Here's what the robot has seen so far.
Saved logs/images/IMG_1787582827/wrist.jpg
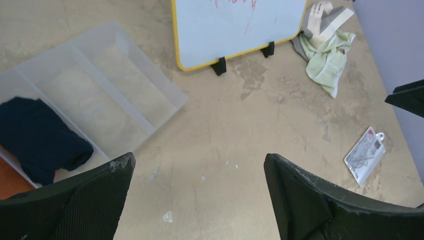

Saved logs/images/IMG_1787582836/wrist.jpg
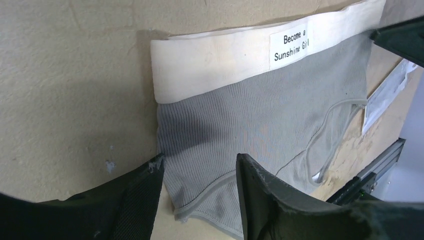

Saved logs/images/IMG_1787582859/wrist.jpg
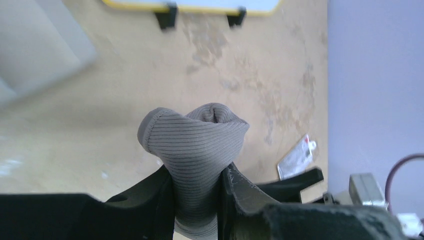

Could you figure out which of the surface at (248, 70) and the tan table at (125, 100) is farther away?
the surface at (248, 70)

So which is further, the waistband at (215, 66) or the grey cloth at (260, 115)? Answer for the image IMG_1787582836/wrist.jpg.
the grey cloth

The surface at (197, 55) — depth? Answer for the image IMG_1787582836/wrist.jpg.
14.1 cm

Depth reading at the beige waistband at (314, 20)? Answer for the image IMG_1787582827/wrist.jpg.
61.4 cm

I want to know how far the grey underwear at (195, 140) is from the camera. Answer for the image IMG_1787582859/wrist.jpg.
9.9 cm

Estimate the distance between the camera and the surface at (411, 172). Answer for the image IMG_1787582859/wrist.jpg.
58.5 cm

